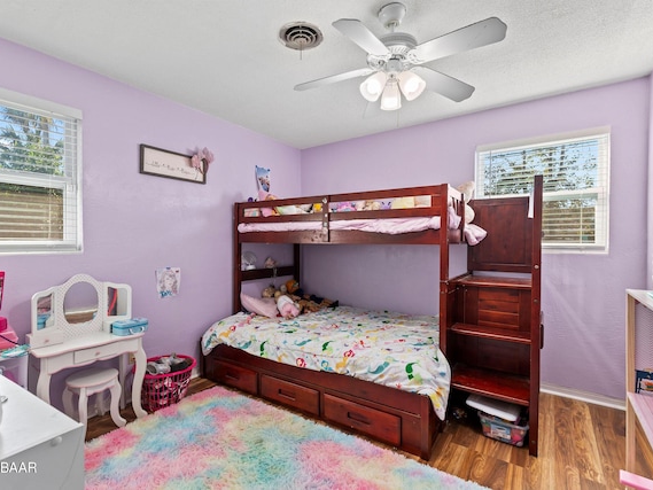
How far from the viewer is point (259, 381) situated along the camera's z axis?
2.83 m

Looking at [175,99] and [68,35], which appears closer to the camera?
[68,35]

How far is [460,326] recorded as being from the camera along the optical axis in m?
2.50

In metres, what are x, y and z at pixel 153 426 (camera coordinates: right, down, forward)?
(-1.17, 1.22, 2.30)

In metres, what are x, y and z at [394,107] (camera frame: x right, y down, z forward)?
(0.39, -0.81, 2.08)

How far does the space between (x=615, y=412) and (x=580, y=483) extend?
1145 millimetres

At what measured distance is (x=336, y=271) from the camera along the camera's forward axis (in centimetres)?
408

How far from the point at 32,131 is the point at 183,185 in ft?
3.59

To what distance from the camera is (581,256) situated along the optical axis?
288 centimetres

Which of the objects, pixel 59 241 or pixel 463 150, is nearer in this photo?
pixel 59 241

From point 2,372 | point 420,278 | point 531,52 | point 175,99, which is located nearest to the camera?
point 2,372

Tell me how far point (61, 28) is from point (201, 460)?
2.59 metres

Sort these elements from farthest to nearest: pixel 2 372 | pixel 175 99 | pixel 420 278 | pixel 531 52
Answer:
pixel 420 278 → pixel 175 99 → pixel 531 52 → pixel 2 372

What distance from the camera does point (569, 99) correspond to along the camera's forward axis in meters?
2.90

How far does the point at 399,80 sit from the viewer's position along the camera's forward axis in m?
2.03

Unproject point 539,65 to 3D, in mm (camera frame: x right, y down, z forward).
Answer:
(1427, -1201, 2421)

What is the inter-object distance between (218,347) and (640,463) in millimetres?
2964

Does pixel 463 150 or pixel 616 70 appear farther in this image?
pixel 463 150

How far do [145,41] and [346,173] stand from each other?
8.08ft

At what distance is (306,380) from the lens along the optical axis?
2.59 metres

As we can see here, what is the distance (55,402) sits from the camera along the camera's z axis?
229cm

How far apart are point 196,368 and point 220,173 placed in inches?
73.9

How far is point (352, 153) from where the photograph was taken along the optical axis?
4049mm
